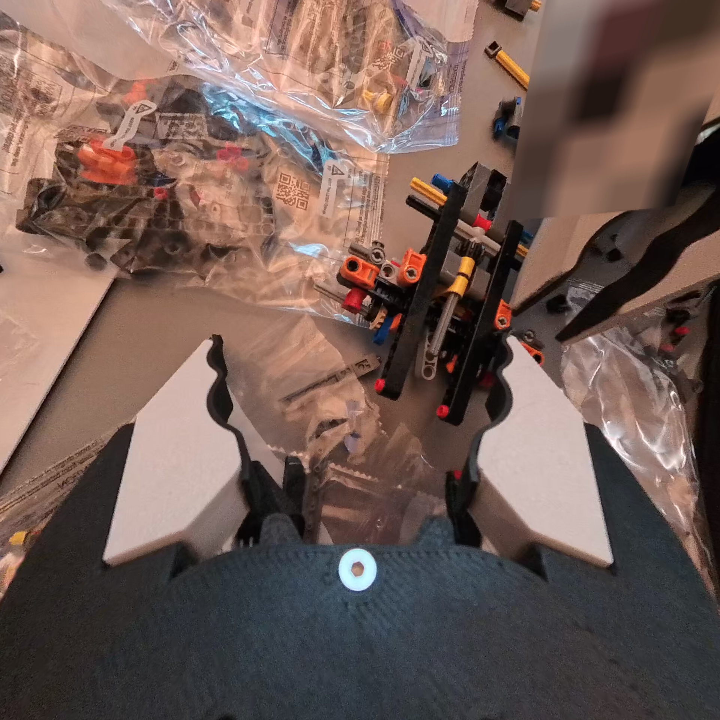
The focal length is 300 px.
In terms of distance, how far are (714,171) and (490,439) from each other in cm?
13.8

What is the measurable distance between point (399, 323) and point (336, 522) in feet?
0.315

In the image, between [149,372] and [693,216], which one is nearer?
[693,216]

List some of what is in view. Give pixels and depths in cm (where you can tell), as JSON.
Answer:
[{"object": "desk", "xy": [164, 311], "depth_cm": 14.9}, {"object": "clear bag", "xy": [351, 409]}, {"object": "lego model", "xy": [440, 296], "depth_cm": 13.5}]

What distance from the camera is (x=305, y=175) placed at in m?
0.165

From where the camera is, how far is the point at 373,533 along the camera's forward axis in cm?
14.2

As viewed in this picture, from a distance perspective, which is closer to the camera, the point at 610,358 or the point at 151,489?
the point at 151,489

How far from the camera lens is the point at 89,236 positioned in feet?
0.446

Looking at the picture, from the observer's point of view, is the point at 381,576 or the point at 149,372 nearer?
the point at 381,576

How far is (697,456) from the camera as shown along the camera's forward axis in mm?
171

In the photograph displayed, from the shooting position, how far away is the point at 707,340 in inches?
7.30

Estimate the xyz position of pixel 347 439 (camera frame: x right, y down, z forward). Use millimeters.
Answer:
(-6, 39, 148)

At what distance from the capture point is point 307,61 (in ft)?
0.567

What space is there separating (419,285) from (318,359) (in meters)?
0.062

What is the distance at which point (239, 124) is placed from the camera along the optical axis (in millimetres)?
162

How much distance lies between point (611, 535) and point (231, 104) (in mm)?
231

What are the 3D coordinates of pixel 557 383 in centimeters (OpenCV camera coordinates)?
(10.9, 1.3, 16.6)

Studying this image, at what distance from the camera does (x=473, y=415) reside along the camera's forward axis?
160 millimetres
